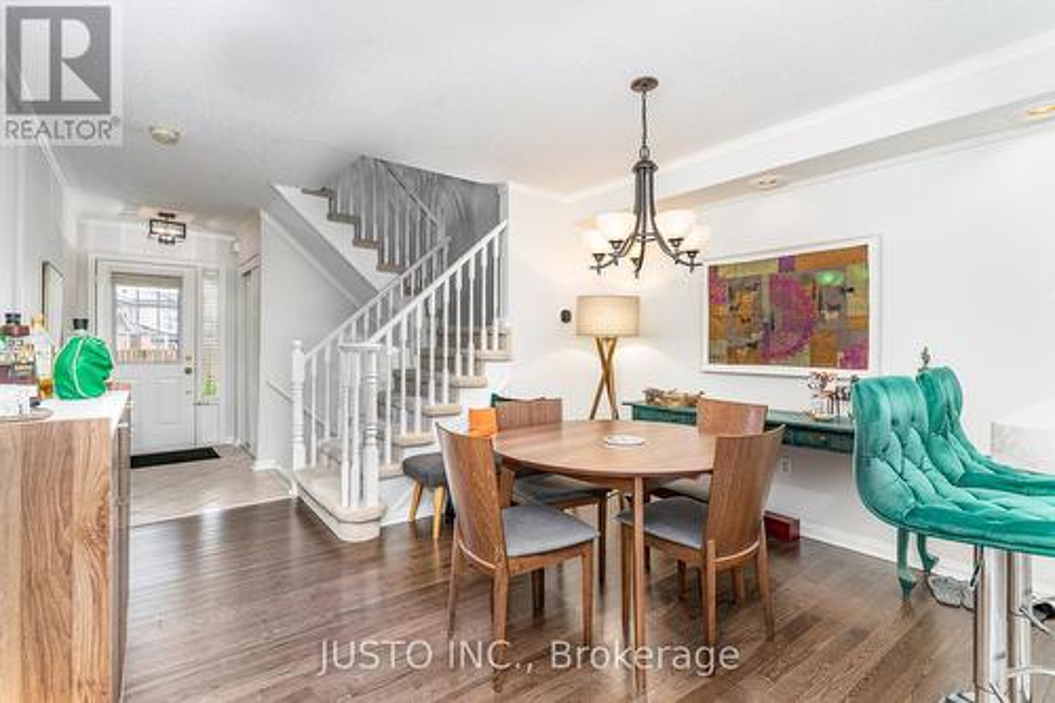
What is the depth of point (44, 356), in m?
1.582
